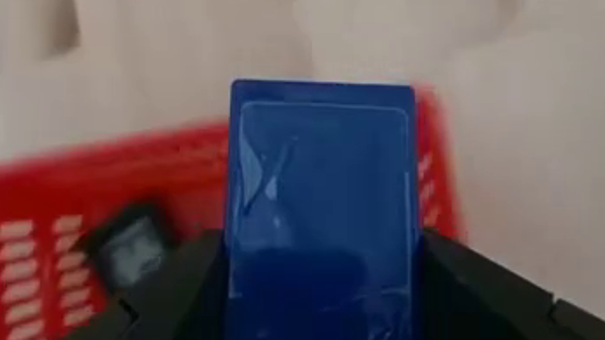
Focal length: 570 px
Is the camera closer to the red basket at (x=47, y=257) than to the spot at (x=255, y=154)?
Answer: no
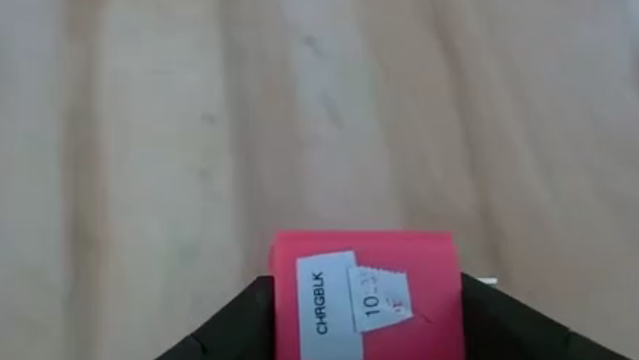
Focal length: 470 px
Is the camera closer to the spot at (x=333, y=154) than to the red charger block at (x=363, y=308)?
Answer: no
